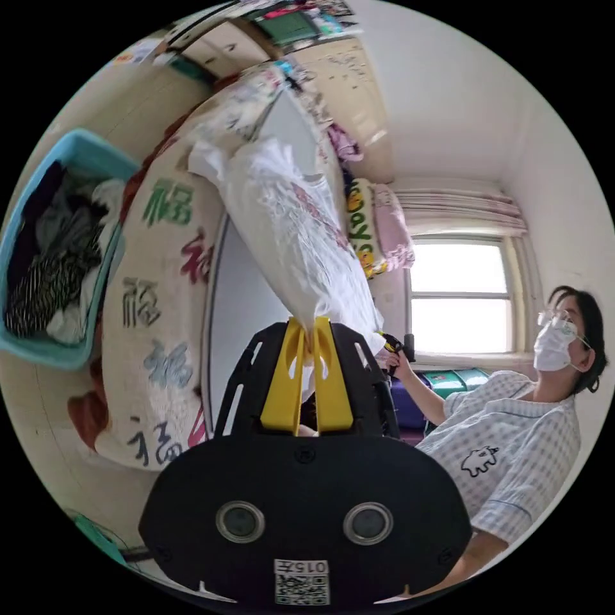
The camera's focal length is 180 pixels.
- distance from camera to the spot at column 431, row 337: 1.9 m.
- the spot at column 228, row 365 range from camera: 0.3 m.
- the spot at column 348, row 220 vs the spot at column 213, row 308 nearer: The spot at column 213, row 308.
